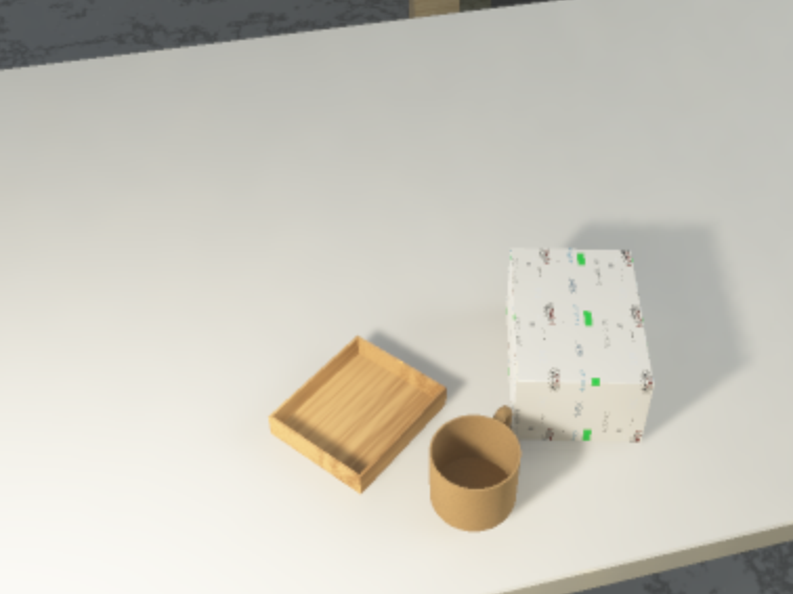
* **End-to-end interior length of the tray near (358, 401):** 4.3 inches
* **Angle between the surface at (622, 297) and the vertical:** 90 degrees
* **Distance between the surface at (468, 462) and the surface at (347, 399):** 4.8 inches
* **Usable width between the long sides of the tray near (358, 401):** 3.8 inches
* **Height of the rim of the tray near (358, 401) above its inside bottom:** 0.8 inches
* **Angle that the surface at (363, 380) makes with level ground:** 0 degrees
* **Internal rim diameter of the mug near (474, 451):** 2.6 inches
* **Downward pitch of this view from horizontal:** 45 degrees
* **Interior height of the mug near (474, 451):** 2.1 inches
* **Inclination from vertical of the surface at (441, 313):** 90 degrees
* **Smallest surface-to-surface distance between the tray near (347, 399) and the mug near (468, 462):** 1.4 inches
